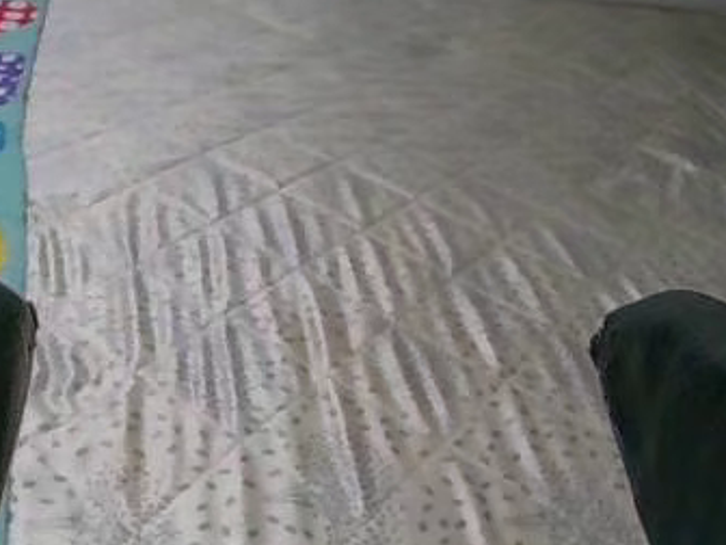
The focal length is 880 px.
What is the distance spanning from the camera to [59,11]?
110.4cm

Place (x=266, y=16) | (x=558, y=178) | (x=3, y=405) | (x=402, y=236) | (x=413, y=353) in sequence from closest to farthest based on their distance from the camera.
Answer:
(x=3, y=405) < (x=413, y=353) < (x=402, y=236) < (x=558, y=178) < (x=266, y=16)

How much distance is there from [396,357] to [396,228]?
7.51 inches

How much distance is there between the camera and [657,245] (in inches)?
37.15

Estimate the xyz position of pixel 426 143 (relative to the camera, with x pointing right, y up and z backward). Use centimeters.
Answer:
(7.0, 14.5, -101.9)

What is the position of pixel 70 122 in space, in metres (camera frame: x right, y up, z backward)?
(-0.302, 0.156, -0.883)

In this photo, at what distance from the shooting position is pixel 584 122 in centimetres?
117.7

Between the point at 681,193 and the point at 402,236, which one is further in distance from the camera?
the point at 681,193

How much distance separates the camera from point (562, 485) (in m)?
0.627

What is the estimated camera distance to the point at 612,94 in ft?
4.199

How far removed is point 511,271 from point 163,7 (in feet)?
2.148

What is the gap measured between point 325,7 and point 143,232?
69.4 centimetres

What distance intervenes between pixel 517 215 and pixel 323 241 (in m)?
0.231

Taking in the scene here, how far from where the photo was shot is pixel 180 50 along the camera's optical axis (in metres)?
1.090

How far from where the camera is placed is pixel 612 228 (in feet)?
3.124

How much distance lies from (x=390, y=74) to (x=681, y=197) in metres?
0.384

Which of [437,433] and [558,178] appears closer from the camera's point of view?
[437,433]

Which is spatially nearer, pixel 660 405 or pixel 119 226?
pixel 660 405

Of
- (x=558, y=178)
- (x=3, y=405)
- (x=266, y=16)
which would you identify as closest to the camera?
(x=3, y=405)

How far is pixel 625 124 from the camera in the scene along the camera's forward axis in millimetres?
1200

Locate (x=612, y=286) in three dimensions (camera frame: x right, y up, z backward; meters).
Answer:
(0.229, -0.013, -0.857)

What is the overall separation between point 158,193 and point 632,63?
866 mm

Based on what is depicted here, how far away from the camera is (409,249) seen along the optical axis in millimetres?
828
